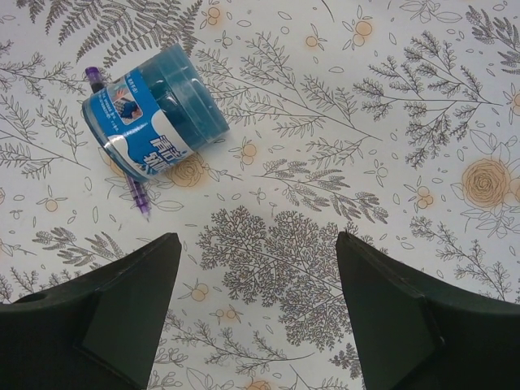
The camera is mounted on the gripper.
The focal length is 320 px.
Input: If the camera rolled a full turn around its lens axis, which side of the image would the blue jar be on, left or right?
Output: left
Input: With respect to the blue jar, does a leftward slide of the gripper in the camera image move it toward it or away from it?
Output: toward it
